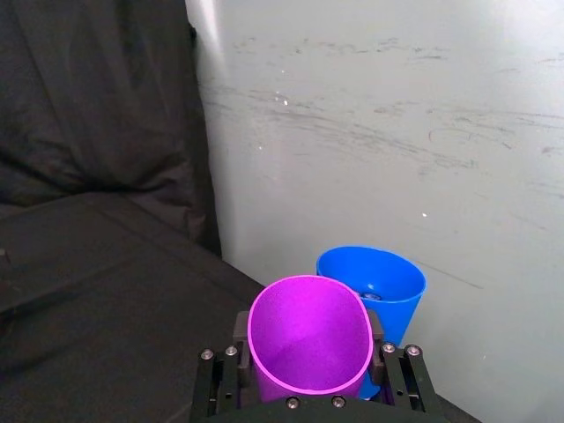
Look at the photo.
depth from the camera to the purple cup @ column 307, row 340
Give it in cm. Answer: 17 cm
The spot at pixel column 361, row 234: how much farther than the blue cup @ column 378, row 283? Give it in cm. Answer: 38 cm
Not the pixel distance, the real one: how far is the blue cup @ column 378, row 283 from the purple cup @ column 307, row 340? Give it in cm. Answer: 14 cm
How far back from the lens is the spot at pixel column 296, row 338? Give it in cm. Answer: 17 cm
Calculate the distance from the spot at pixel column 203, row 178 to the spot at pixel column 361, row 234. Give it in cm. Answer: 38 cm
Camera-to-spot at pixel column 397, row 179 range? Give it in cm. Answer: 58 cm
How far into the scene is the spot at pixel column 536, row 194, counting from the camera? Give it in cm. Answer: 44 cm
